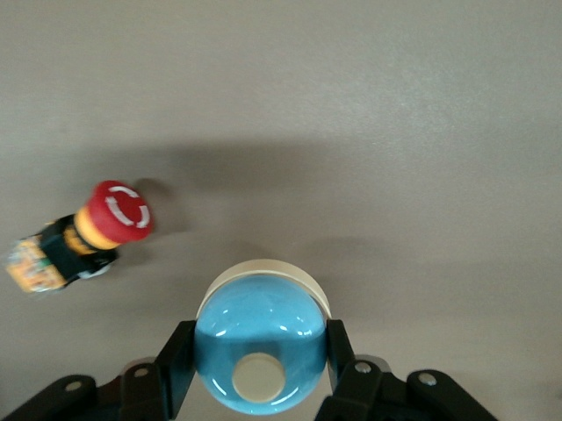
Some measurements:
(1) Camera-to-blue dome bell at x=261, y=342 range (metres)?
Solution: In camera coordinates, the blue dome bell at x=261, y=342 has a depth of 0.127 m.
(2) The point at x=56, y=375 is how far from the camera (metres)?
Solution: The camera is separated from the point at x=56, y=375 by 0.241 m.
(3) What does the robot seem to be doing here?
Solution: reaching for the blue dome
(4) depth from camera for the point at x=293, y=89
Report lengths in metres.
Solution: The camera's distance to the point at x=293, y=89 comes out to 0.190 m.
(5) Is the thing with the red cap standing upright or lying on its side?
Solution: lying on its side
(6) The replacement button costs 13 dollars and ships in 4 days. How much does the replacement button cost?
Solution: The replacement button costs 13 dollars.
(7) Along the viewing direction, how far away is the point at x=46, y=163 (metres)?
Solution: The depth at the point at x=46, y=163 is 0.207 m.
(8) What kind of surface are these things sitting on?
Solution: a plain grey surface
